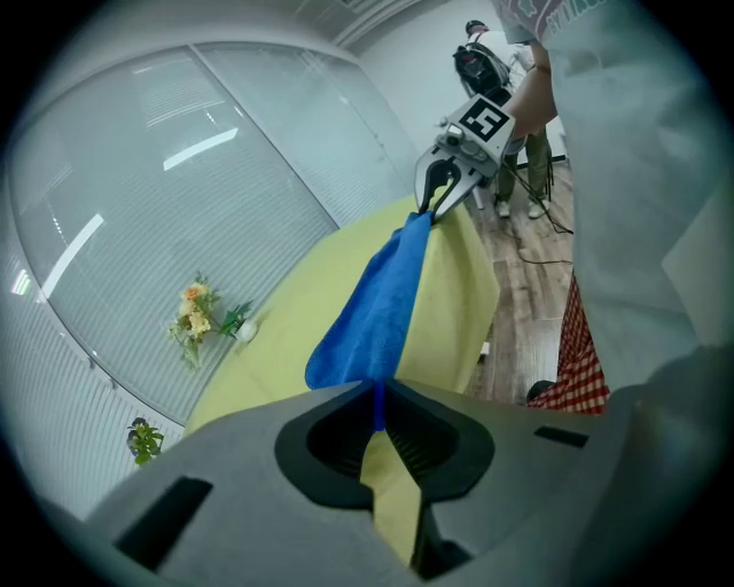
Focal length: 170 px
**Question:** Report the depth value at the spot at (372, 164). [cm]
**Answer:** ~119.0 cm

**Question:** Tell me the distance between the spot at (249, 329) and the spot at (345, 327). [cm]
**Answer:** ~35.0 cm

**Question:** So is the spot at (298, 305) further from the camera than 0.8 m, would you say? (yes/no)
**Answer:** no

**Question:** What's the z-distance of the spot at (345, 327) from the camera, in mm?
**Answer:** ~174 mm

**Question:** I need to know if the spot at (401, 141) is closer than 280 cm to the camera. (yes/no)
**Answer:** yes

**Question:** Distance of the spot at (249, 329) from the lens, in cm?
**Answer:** ~37.5 cm

